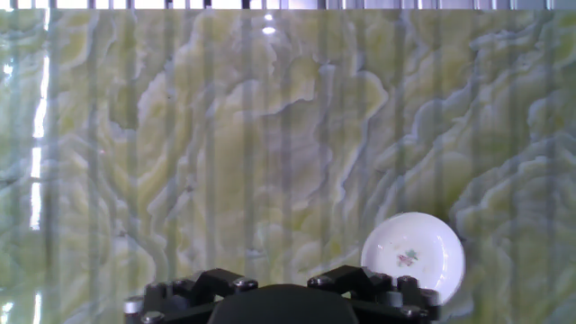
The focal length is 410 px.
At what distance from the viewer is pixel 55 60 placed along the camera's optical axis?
42.1cm

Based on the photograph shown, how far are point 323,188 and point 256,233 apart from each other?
85mm

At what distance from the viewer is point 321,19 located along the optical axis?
0.428 m

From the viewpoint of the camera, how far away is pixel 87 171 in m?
0.420

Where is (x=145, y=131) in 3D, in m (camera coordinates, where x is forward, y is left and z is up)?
(0.422, 0.150, 0.028)

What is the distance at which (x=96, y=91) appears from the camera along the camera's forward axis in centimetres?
42.1

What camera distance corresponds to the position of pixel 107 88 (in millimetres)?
422

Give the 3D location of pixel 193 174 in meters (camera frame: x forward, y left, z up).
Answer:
(0.423, 0.101, -0.016)

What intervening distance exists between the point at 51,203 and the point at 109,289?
0.347 feet

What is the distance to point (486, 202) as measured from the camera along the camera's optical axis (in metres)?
0.429

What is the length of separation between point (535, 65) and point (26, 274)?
22.52 inches

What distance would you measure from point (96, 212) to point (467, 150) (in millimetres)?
391

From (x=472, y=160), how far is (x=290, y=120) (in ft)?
0.646

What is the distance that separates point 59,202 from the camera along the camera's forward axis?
0.419 metres

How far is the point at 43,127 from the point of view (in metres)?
0.419

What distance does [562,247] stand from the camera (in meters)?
0.431

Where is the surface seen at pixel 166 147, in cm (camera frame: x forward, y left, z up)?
(42.2, 12.9, 1.2)

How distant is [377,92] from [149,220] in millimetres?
272
